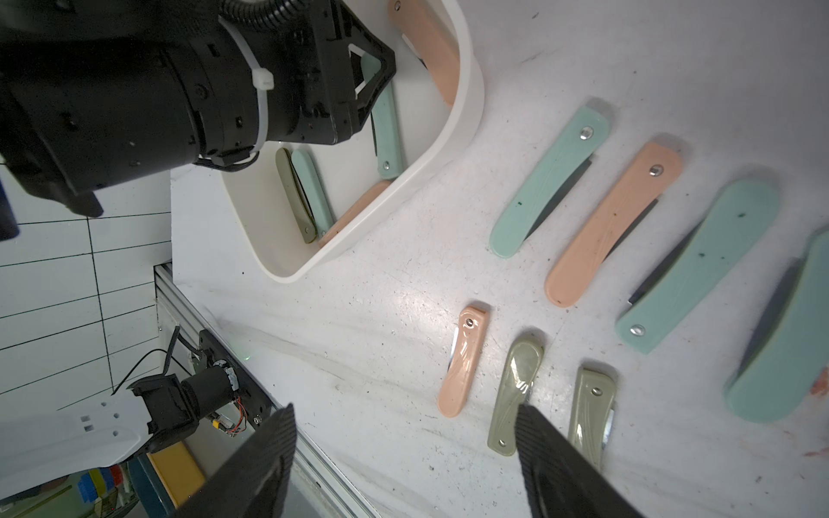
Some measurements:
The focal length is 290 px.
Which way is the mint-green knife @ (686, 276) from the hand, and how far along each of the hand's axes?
For the jaws to reach the mint-green knife @ (686, 276), they need to travel 5.9 in to the right, 0.4 in up and 2.9 in forward.

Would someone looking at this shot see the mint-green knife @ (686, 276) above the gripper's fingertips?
Yes.

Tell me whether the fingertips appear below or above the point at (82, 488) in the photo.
In the photo, the fingertips are above the point at (82, 488).

